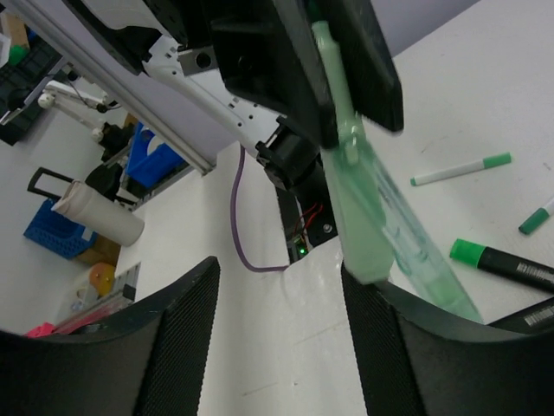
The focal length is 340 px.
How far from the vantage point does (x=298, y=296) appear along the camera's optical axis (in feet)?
1.596

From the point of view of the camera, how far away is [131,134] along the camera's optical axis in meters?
1.430

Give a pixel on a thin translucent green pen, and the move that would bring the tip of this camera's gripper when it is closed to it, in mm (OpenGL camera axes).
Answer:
[363,182], offset (22, 26, 60)

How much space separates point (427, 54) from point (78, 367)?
707mm

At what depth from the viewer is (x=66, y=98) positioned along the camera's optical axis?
1253 millimetres

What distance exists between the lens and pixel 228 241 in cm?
64.3

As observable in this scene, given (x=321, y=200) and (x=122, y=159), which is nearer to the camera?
(x=321, y=200)

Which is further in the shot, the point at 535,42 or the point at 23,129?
the point at 23,129

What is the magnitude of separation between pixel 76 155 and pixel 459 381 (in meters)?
3.155

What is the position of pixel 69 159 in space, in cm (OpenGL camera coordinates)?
(-166.6, 42.2, -262.2)

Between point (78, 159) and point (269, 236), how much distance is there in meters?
2.679

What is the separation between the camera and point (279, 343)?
464 mm

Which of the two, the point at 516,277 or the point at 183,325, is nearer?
the point at 183,325

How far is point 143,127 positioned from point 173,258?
2.179ft

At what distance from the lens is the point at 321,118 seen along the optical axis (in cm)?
7.6

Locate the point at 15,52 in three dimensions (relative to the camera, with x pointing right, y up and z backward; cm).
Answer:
(-207.5, 124.1, -260.2)

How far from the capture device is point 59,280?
2.233 meters

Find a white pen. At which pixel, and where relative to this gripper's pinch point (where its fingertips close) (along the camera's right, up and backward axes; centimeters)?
[459,169], offset (23.2, 7.5, -29.4)

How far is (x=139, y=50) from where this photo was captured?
0.430m
